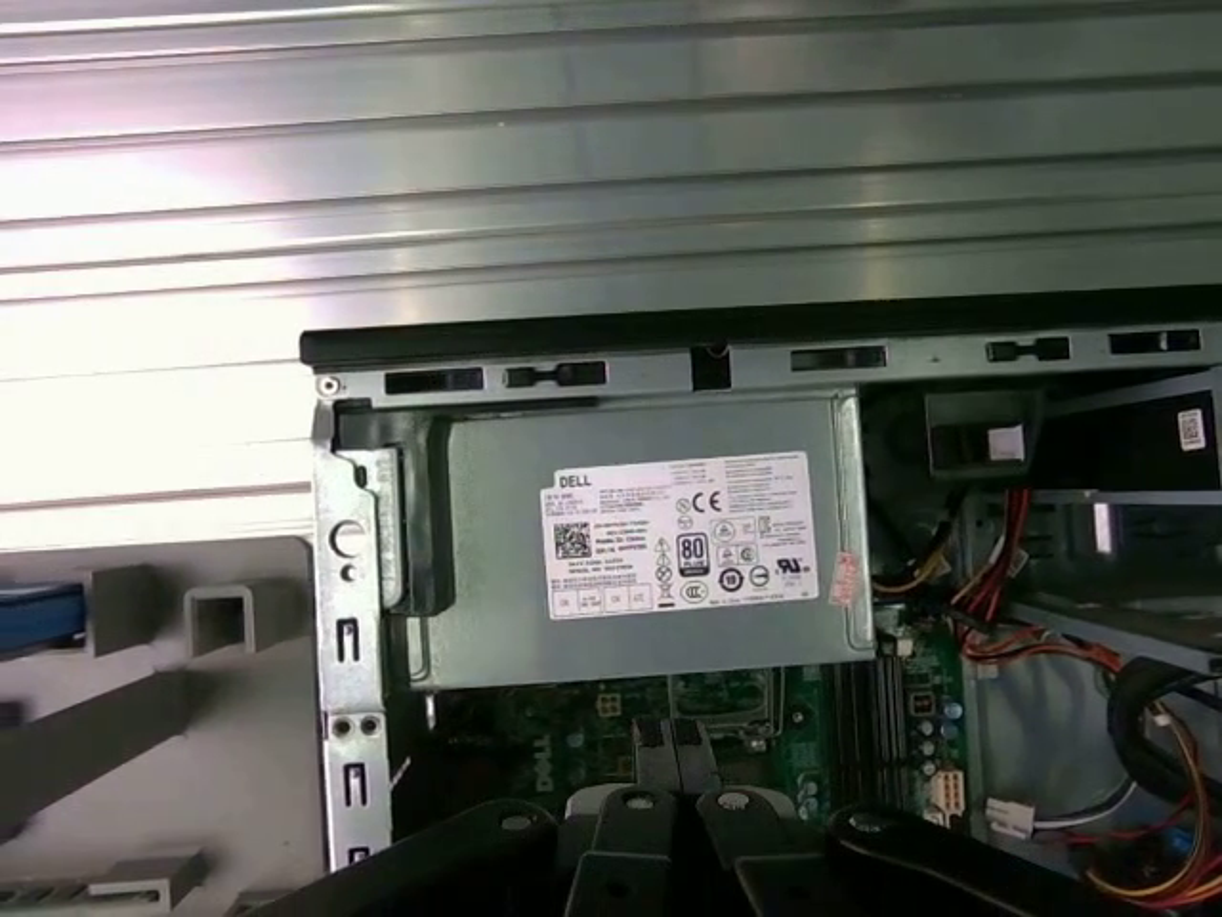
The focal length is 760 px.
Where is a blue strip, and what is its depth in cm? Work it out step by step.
Position in the image: (39, 616)
Endpoints: (43, 585), (43, 650)
Size in pixels = 650 − 585 = 65 px
Actual size ≈ 2.6 cm
Depth = focal length × actual size ÷ size in pixels = 760 × 2.6 ÷ 65 = 30.4 cm
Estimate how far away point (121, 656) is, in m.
0.359
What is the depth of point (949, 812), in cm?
34.8
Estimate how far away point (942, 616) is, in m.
0.344
